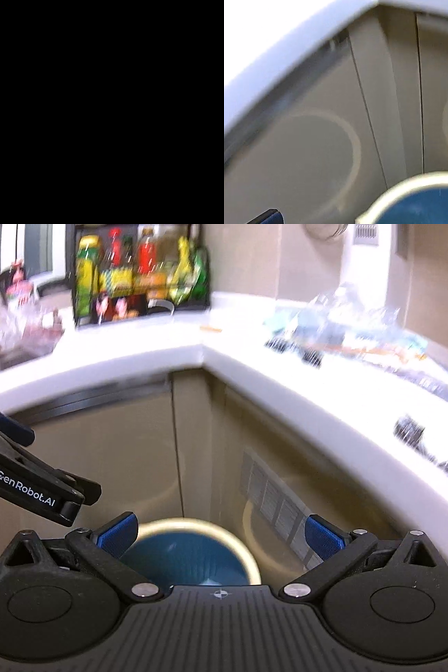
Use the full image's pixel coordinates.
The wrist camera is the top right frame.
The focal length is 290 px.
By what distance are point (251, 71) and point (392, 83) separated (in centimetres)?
24.3

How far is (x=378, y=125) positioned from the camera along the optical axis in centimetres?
42.9

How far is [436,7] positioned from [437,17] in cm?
2.6

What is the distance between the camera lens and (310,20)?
25.7 cm

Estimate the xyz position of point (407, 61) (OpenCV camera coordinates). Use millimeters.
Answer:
(94, -69, 378)

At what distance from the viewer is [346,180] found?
41.7 cm

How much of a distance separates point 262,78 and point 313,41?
6.2 centimetres

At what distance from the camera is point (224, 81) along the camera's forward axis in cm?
21.2

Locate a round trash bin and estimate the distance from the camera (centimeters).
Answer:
(381, 214), 46.2 centimeters

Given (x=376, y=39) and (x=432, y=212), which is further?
(x=432, y=212)

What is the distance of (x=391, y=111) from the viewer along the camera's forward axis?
0.444 metres

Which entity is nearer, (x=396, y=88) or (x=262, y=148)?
(x=262, y=148)

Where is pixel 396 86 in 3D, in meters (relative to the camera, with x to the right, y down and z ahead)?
(0.090, -0.038, 0.429)

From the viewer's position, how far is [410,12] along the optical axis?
12.40 inches

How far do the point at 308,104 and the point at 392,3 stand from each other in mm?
144

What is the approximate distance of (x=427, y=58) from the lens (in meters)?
0.350

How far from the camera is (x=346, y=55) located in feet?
1.057

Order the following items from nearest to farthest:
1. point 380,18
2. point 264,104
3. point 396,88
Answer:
point 264,104
point 380,18
point 396,88
